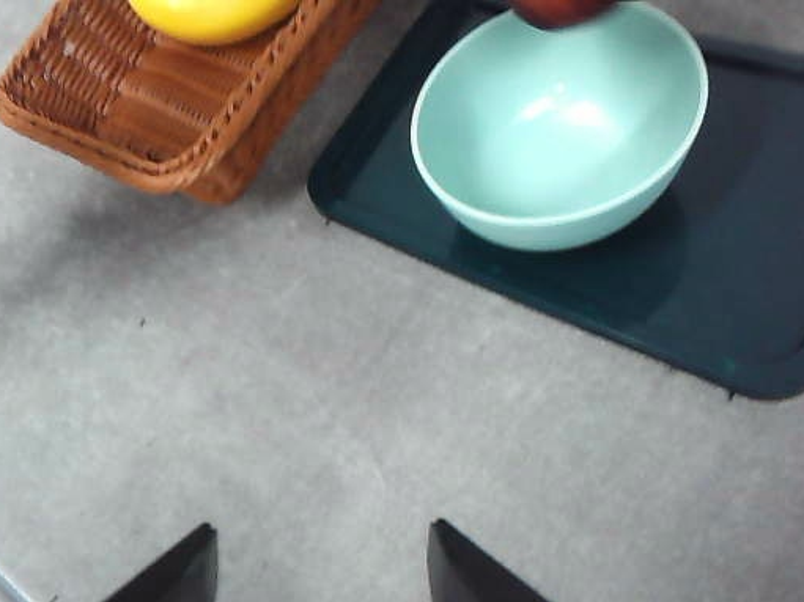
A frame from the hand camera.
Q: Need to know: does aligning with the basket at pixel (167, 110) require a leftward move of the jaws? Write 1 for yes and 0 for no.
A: 1
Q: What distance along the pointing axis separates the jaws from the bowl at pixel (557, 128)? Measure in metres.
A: 0.273 metres
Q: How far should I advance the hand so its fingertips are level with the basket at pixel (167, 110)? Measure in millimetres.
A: 392 millimetres
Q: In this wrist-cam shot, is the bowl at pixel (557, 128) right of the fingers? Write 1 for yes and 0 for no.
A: 1
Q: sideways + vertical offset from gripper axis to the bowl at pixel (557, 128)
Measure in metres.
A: 0.119 metres to the right, 0.059 metres up
